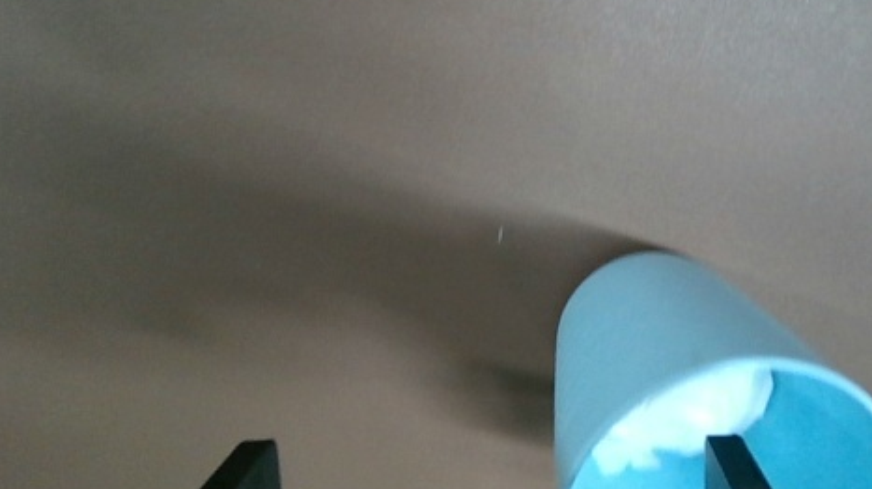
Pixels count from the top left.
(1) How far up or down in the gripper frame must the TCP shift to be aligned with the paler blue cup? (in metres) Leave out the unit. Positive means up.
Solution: 0.025
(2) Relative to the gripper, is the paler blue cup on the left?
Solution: no
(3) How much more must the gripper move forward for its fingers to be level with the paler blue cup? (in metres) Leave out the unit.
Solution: 0.012
